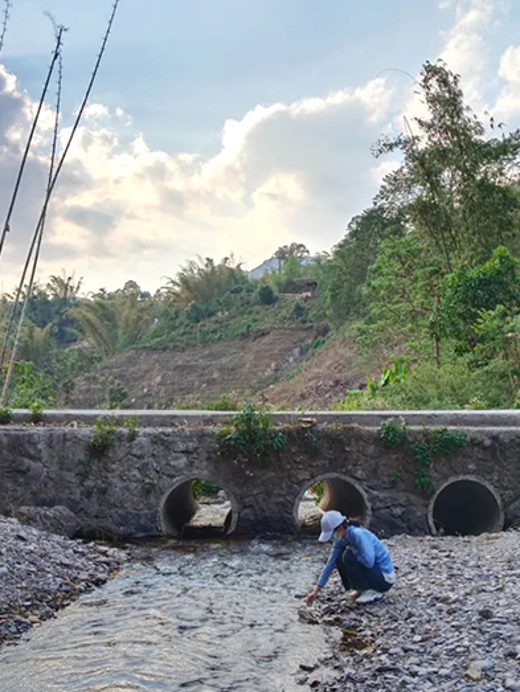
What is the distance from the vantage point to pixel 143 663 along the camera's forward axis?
716cm

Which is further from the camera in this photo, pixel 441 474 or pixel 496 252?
pixel 496 252

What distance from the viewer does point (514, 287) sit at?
2007 centimetres

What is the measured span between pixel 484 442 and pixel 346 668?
6.33m

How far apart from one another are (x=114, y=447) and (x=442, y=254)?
14466 mm

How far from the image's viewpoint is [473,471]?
480 inches

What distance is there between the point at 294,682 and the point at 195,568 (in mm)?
4343

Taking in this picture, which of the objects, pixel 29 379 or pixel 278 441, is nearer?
pixel 278 441

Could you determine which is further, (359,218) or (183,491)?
(359,218)

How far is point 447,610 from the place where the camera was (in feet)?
24.9

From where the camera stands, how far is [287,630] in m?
8.02

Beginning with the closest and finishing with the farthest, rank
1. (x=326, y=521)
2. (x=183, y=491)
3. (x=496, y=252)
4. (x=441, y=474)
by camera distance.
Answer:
1. (x=326, y=521)
2. (x=441, y=474)
3. (x=183, y=491)
4. (x=496, y=252)

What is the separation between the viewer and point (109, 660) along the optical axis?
285 inches

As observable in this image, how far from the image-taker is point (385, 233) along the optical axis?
33051mm

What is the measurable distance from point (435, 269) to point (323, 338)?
21.4m

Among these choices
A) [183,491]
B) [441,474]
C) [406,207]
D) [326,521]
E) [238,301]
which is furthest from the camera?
[238,301]

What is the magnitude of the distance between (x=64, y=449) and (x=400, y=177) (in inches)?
680

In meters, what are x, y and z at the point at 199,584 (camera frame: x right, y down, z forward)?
(-0.78, 3.11, 9.96)

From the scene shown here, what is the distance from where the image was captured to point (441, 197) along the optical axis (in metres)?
23.7

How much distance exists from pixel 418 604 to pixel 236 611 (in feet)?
6.95

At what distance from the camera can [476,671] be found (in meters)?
6.01

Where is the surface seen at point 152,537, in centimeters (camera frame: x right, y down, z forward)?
(-177, 319, 1272)

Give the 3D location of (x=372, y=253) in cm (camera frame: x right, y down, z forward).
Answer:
(589, -484, 3877)
